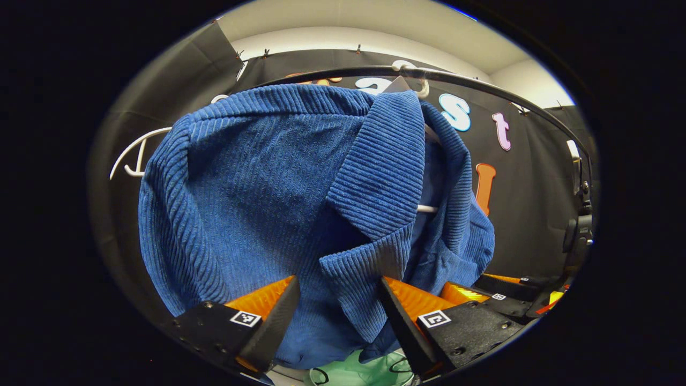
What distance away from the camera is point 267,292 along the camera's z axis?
0.284ft

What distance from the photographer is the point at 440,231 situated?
0.523 feet

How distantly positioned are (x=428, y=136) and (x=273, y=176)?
0.503 ft

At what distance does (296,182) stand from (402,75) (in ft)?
0.576

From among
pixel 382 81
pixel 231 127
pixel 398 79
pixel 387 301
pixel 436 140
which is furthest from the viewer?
pixel 382 81

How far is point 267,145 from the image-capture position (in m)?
0.085

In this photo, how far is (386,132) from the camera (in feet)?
0.329

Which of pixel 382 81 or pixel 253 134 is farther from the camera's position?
pixel 382 81

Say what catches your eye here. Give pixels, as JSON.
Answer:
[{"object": "blue corduroy jacket", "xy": [268, 203]}, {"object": "clamp", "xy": [576, 236]}, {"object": "dark rail", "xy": [482, 86]}, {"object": "white hanger", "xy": [427, 208]}, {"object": "green laundry hamper", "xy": [364, 370]}]

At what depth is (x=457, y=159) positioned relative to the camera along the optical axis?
0.475ft

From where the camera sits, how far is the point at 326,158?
0.319 ft

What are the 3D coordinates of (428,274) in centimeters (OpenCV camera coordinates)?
(9.3, 9.8, 15.0)

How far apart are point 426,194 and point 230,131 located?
0.595 ft

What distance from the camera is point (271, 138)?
0.278ft

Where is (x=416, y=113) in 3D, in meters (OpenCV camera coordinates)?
(0.057, -0.072, 0.110)

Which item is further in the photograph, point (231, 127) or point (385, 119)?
point (385, 119)

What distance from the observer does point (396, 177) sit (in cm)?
10.0

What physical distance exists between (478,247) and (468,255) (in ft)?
0.066
